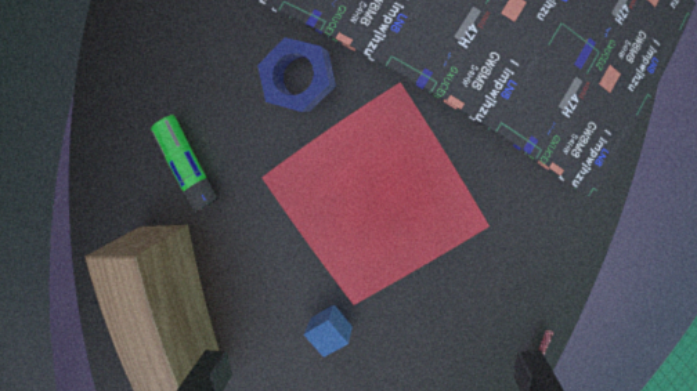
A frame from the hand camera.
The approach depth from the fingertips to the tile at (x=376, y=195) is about 117 mm.
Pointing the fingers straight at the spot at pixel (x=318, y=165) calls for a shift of 36 mm to the left and 60 mm up.
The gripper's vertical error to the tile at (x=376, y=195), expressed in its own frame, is 41 mm up.
